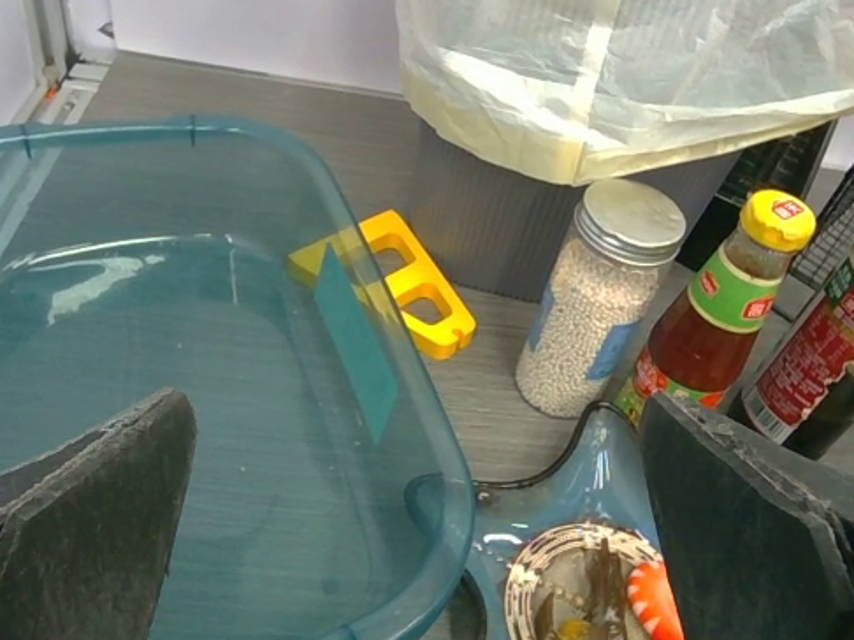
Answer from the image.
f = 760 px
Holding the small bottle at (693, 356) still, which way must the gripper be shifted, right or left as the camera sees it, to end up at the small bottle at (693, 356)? Right.
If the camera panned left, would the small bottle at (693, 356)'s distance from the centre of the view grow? Yes.
